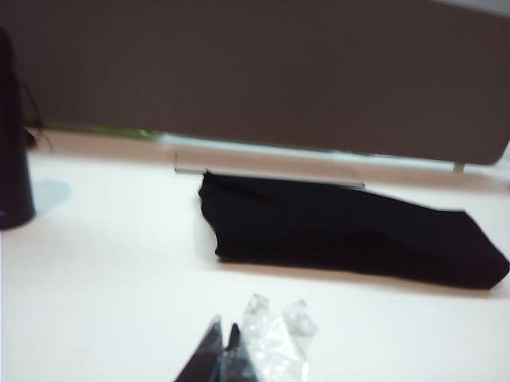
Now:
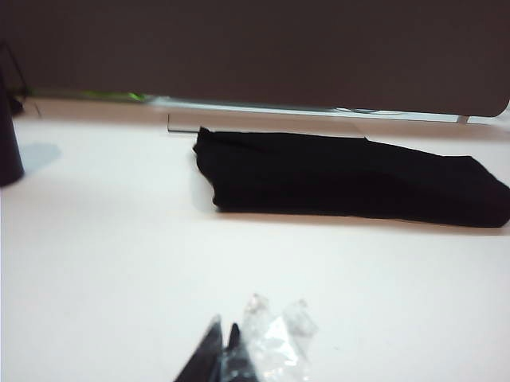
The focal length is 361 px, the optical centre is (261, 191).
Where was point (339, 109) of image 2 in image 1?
[340, 152]
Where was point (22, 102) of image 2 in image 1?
[35, 135]
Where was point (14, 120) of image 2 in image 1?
[28, 154]
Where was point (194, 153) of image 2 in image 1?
[199, 198]
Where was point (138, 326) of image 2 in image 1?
out of view
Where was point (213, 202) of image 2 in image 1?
[216, 252]
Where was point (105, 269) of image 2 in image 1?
[109, 322]
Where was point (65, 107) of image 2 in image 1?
[77, 142]
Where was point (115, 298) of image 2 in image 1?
[117, 354]
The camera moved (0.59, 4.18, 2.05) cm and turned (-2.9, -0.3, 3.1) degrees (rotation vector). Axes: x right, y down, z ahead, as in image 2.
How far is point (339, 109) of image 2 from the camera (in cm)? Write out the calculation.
Same point in image 1: (340, 152)
Lens distortion: small
Corrected for the turn = (340, 152) rotated by (2.9, 0.3, -3.1) degrees = (340, 129)
Disparity in y = 129 - 109 = 20 px
Pixels from centre = 129 - 191 = -62 px
Depth = (focal length · move down - pixels from centre · move ahead) / disparity = (361 · 4.18 - (-62) · 2.05) / 20 = (1508.98 - (-127.1)) / 20 = 1636.08 / 20 = 81.8 cm
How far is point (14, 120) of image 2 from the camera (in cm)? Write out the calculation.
Same point in image 1: (28, 154)
Lens distortion: small
Corrected for the turn = (28, 154) rotated by (2.9, 0.3, -3.1) degrees = (27, 148)
Disparity in y = 148 - 120 = 28 px
Pixels from centre = 148 - 191 = -43 px
Depth = (focal length · move down - pixels from centre · move ahead) / disparity = (361 · 4.18 - (-43) · 2.05) / 28 = (1508.98 - (-88.15)) / 28 = 1597.13 / 28 = 57.0 cm
